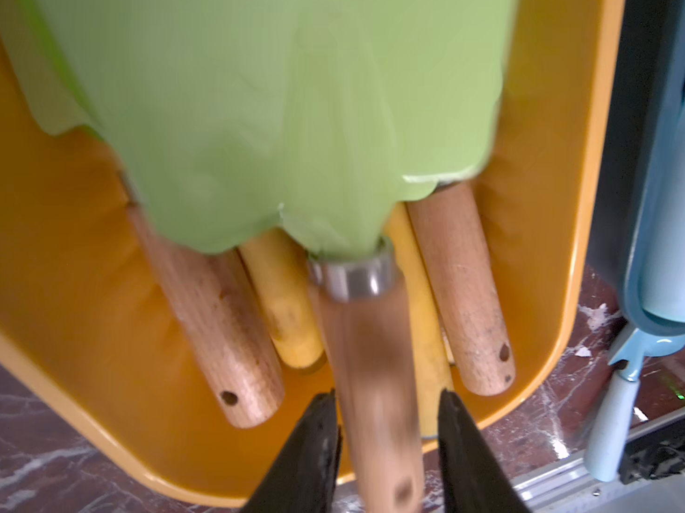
What's the straight-line gap from fingertip to the light wooden handle near (445, 214)?
1: 6.0 centimetres
2: 8.5 centimetres
3: 4.2 centimetres
Answer:
1
